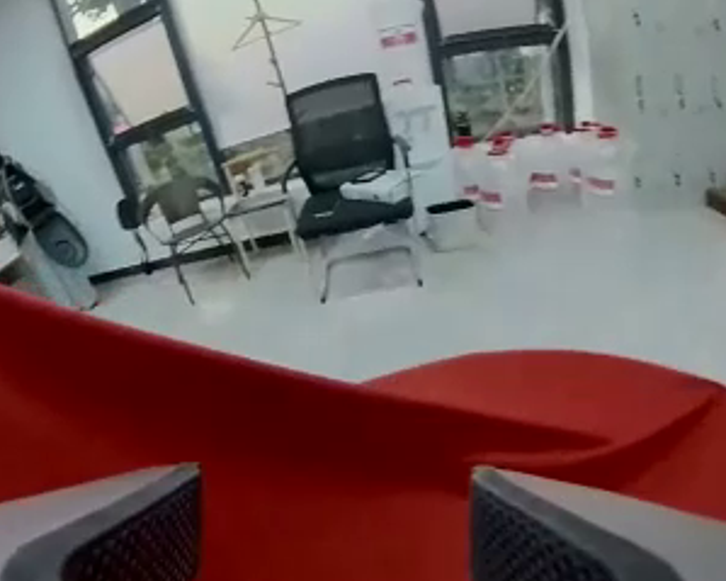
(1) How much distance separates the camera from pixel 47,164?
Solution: Its depth is about 230.4 centimetres.
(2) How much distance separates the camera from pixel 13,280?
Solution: Its depth is about 208.7 centimetres.
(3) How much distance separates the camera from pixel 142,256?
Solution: Its depth is about 267.4 centimetres.
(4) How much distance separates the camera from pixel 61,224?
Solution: Its depth is about 199.0 centimetres.
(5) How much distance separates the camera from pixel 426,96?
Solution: Its depth is about 181.8 centimetres.
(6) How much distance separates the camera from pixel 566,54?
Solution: Its depth is about 207.7 centimetres.
